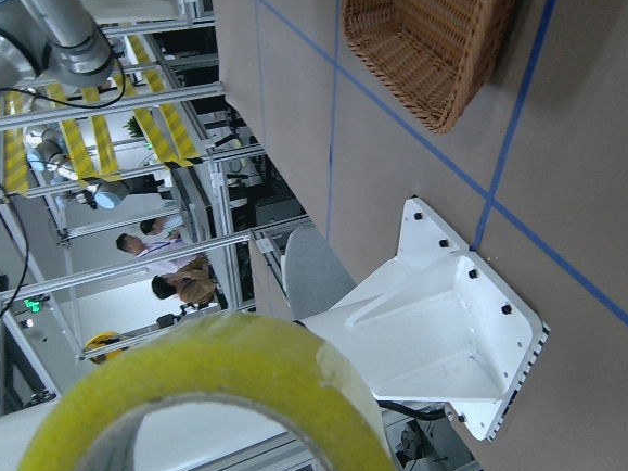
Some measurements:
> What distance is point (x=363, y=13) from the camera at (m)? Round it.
Approximately 0.61 m.
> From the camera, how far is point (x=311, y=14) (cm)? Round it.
The depth is 87 cm.
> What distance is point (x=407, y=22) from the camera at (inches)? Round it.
24 in, roughly.
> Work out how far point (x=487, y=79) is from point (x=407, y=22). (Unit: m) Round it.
Approximately 0.15 m.
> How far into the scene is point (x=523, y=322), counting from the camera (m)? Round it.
Depth: 0.53 m.
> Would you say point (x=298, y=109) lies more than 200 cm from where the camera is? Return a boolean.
False
